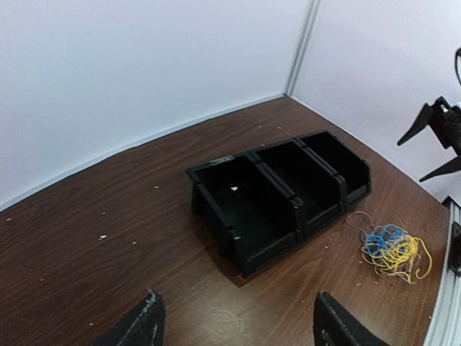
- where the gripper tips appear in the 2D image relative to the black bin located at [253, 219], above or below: below
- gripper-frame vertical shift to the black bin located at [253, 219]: down: 15 cm
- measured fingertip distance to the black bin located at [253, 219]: 33 cm
